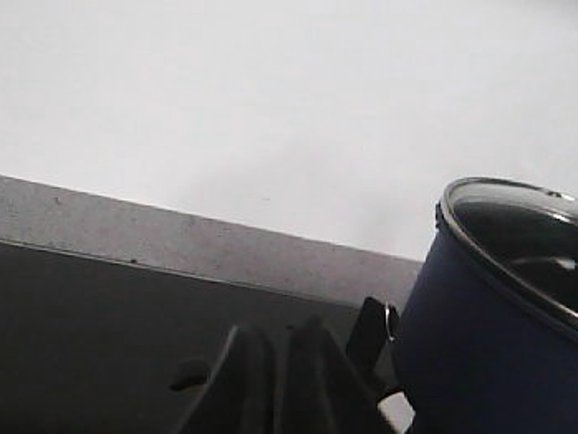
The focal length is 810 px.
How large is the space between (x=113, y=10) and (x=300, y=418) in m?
0.491

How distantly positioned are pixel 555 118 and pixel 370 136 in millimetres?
151

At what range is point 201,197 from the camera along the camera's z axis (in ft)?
2.018

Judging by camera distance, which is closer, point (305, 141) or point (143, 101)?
point (143, 101)

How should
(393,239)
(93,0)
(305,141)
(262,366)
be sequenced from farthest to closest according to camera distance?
(393,239) → (305,141) → (93,0) → (262,366)

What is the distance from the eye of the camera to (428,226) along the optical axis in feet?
2.182

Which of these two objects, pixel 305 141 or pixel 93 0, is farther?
pixel 305 141

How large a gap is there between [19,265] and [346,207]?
0.848 ft

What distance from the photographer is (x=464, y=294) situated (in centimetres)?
35.2

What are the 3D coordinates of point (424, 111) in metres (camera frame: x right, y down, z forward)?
(0.103, -0.080, 0.617)

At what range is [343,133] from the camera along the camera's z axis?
0.611 meters

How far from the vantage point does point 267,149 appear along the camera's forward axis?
606 mm

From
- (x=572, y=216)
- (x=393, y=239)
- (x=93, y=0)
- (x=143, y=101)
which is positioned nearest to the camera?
(x=572, y=216)

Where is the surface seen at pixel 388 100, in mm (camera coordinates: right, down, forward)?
(74, -87, 606)

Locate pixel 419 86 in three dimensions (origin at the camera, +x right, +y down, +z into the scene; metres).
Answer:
(0.098, -0.097, 0.606)

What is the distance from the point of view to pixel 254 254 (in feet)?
1.963

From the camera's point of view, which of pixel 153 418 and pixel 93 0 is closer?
pixel 153 418

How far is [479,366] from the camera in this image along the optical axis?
345 mm

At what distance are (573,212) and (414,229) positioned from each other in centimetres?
26.8

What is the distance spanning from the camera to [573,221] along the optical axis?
388mm

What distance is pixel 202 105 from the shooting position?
1.900 ft

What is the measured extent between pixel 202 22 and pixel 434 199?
23.6cm

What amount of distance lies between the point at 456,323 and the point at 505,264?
1.51 inches
